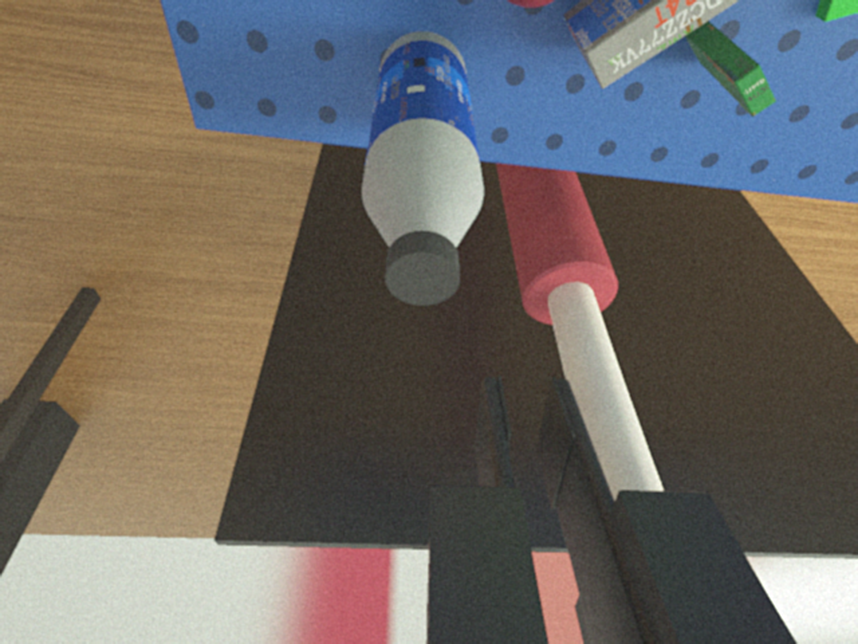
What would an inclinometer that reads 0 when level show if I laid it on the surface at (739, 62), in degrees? 90°
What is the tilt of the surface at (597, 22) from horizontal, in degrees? 90°
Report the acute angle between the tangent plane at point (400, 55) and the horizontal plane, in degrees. 90°
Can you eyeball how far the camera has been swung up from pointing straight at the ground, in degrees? 50°
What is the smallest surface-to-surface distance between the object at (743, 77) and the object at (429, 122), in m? 0.134 m
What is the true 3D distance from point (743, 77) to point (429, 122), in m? 0.165 m
